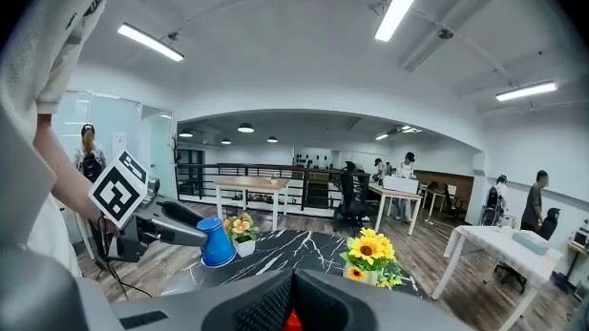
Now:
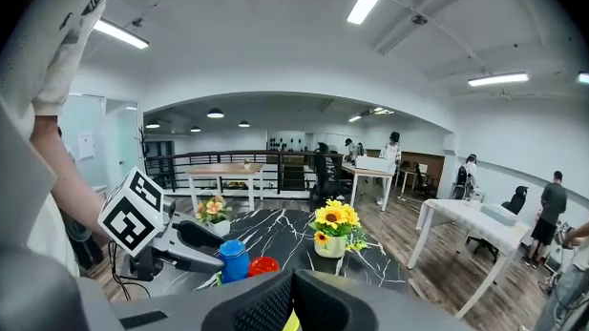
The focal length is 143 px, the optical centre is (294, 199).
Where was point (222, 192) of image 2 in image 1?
[247, 204]
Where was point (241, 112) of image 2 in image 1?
[271, 128]
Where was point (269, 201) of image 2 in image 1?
[292, 217]
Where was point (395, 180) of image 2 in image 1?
[423, 202]
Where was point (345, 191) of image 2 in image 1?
[371, 212]
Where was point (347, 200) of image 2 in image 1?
[372, 222]
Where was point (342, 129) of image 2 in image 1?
[369, 147]
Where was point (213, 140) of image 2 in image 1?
[242, 154]
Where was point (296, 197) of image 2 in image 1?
[319, 215]
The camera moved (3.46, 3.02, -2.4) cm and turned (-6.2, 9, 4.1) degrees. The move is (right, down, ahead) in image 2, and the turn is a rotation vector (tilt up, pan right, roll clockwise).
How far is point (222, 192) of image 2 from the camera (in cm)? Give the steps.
In image 1: (247, 204)
Lens distortion: small
With the camera's turn undone = (247, 204) rotated by (6.2, -9, -4.1) degrees = (220, 193)
Shift in x = 220 - 222 = -2 px, too small to triangulate
Depth ≈ 307.7 cm
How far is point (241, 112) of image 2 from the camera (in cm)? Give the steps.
In image 1: (271, 128)
Lens distortion: too large to triangulate
Depth ≈ 423.8 cm
